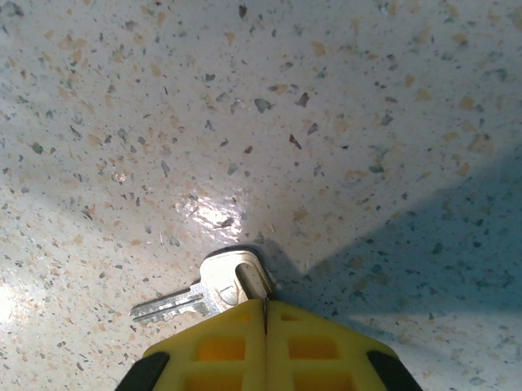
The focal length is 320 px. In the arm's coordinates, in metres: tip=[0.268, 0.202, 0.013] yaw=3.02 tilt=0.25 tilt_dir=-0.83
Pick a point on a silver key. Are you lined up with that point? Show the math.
Silver key: pixel (214, 288)
Going straight down, the gripper lands at: (269, 308)
Error right in the image ~ -0.017 m
Error up in the image ~ 0.005 m
Image right, in the arm's axes = (cos(yaw), sin(yaw)) = (cos(3.02), sin(3.02)) = (-0.993, 0.121)
Image up, in the arm's axes = (-sin(yaw), cos(yaw)) = (-0.121, -0.993)
Move = error right * image right + error up * image up = -0.017 * (-0.993, 0.121) + 0.005 * (-0.121, -0.993) = (0.016, -0.007) m
Goal = tip + move = (0.268, 0.202) + (0.016, -0.007) = (0.284, 0.195) m
Length of the move = sqrt(0.016**2 + (-0.007)**2) = 0.017 m
Lined up (within 0.02 m)? 0.017 < 0.02, so yes
